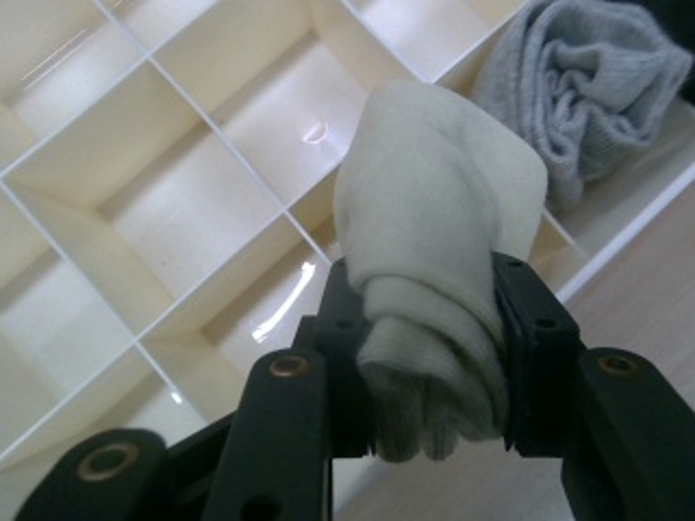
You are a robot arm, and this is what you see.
Between pixel x=557, y=478 and pixel x=557, y=64, the one that comes first in depth is pixel x=557, y=64.
Of pixel x=435, y=57 and pixel x=18, y=480, the one sitting further away is pixel x=435, y=57.
The camera's distance to pixel x=61, y=389 comes out to 18.6 centimetres.
